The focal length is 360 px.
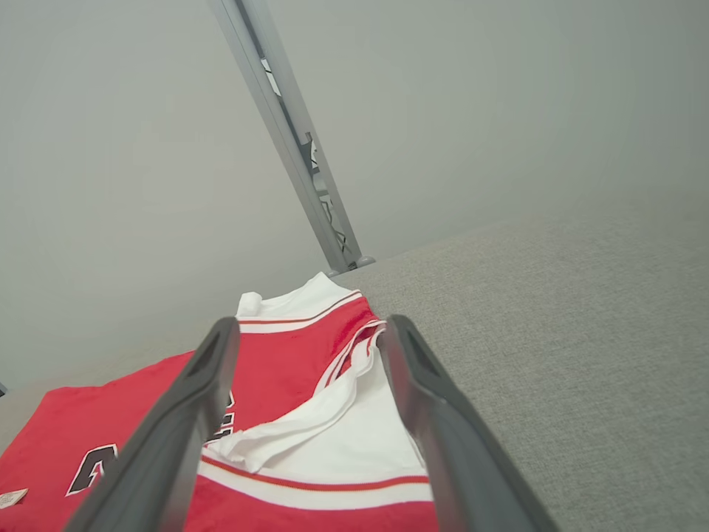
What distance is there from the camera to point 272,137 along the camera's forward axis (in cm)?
61.9

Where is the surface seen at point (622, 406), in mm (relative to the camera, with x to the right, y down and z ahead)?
(138, 73, 205)

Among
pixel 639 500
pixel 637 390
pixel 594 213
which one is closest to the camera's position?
pixel 639 500

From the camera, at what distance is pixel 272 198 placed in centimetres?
66.6

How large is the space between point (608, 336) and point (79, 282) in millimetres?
877

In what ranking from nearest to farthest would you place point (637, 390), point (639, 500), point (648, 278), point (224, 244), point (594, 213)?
1. point (639, 500)
2. point (637, 390)
3. point (648, 278)
4. point (594, 213)
5. point (224, 244)

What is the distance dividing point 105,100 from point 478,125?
2.055 ft

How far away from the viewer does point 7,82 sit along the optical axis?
532mm

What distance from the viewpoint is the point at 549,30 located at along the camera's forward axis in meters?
0.560

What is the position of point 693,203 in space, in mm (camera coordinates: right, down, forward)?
(292, -54, 344)

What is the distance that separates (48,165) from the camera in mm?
599

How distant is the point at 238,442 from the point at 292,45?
574 millimetres

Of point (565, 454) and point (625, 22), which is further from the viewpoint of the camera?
point (625, 22)

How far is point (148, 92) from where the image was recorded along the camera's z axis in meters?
0.567

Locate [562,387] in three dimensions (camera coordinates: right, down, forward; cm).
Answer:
(11.8, 7.0, 22.4)

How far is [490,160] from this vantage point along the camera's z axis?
0.653 m

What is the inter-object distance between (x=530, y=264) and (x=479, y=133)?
0.369m

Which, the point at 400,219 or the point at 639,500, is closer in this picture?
the point at 639,500

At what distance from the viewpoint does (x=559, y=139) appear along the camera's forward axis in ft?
2.087

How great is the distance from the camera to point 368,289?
39.0 centimetres

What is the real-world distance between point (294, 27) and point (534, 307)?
20.85 inches

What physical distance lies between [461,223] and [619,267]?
1.373ft

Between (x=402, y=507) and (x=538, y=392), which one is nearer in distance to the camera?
(x=402, y=507)
